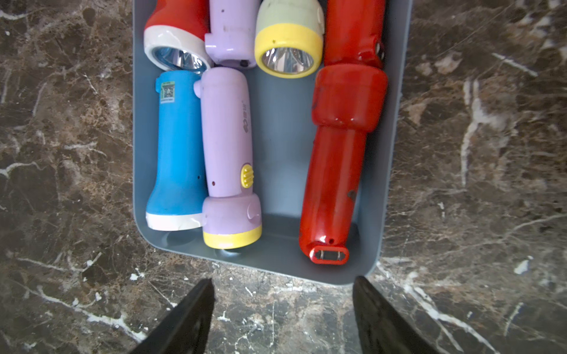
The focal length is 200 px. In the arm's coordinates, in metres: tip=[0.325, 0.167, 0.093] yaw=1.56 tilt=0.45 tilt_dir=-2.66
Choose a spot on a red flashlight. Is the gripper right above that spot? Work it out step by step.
Red flashlight: at (351, 85)
Going straight down, the gripper lands at: (298, 246)
Offset right in the picture ≈ 0.031 m
Offset up in the picture ≈ 0.099 m
Picture right, in the arm's axes = (cos(yaw), sin(yaw)) = (cos(1.56), sin(1.56)) = (0.011, 1.000)
Picture up, in the arm's axes = (-sin(yaw), cos(yaw)) = (-1.000, 0.011)
Move = offset right × picture right + offset up × picture up = 0.031 × (0.011, 1.000) + 0.099 × (-1.000, 0.011) = (-0.099, 0.032) m
Target = tip + move = (0.325, 0.167) + (-0.099, 0.032) = (0.226, 0.199) m
Length of the move = √((-0.099)² + 0.032²) = 0.104 m
Lined up (within 0.02 m)? 0.104 ≥ 0.02, so no
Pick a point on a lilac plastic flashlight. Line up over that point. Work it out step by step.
Lilac plastic flashlight: at (231, 205)
Going straight down, the gripper lands at: (298, 246)
Offset right in the picture ≈ -0.048 m
Offset up in the picture ≈ 0.026 m
Picture right, in the arm's axes = (cos(yaw), sin(yaw)) = (cos(1.56), sin(1.56)) = (0.011, 1.000)
Picture up, in the arm's axes = (-sin(yaw), cos(yaw)) = (-1.000, 0.011)
Move = offset right × picture right + offset up × picture up = -0.048 × (0.011, 1.000) + 0.026 × (-1.000, 0.011) = (-0.027, -0.048) m
Target = tip + move = (0.325, 0.167) + (-0.027, -0.048) = (0.298, 0.119) m
Length of the move = √((-0.027)² + (-0.048)²) = 0.055 m
Lined up to begin with (within 0.02 m)? 0.055 ≥ 0.02, so no
